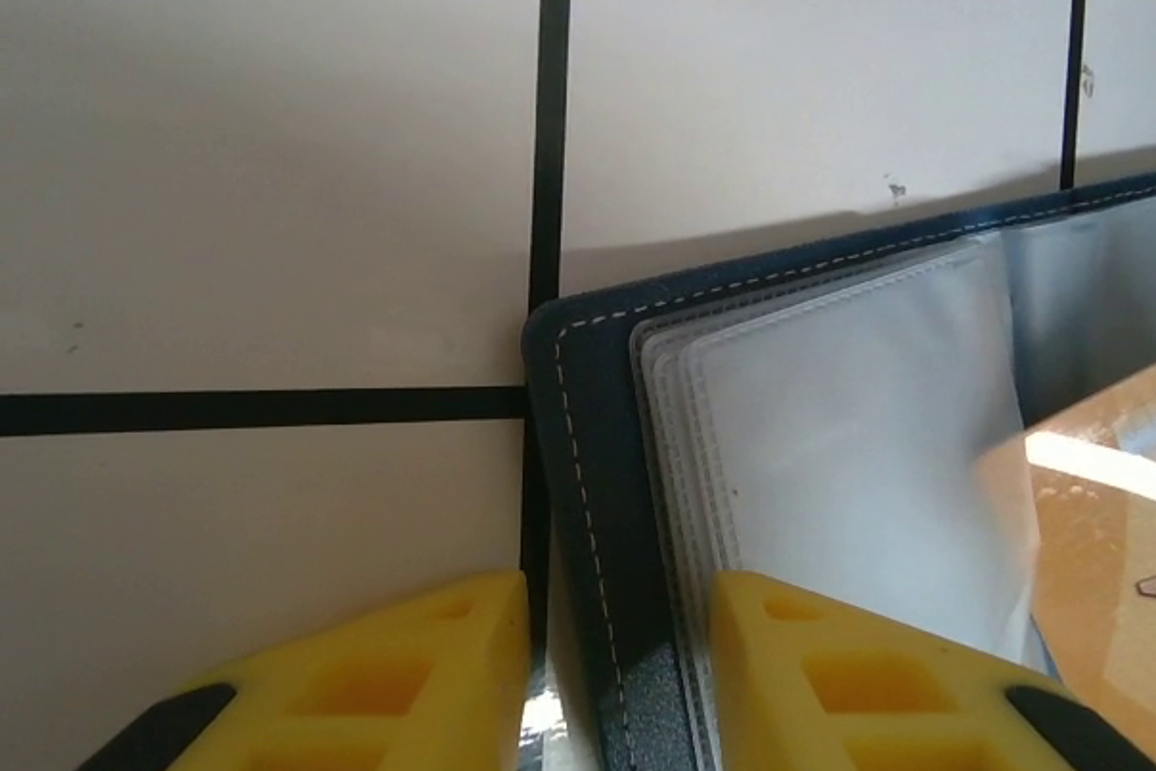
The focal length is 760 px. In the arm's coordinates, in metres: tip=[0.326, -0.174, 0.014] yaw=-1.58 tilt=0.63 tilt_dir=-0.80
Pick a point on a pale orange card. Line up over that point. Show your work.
Pale orange card: at (1124, 467)
Where the gripper would land: (620, 605)
Error right in the image ≈ 0.080 m
Error up in the image ≈ 0.013 m
Image right, in the arm's axes = (cos(yaw), sin(yaw)) = (cos(-1.58), sin(-1.58)) = (-0.009, -1.000)
Image up, in the arm's axes = (-sin(yaw), cos(yaw)) = (1.000, -0.009)
Move = error right × image right + error up × image up = 0.080 × (-0.009, -1.000) + 0.013 × (1.000, -0.009) = (0.012, -0.080) m
New position = tip + move = (0.326, -0.174) + (0.012, -0.080) = (0.338, -0.254) m
Distance to move = √(0.012² + (-0.080)²) = 0.081 m
Lined up before moving (within 0.02 m)? 0.081 ≥ 0.02, so no
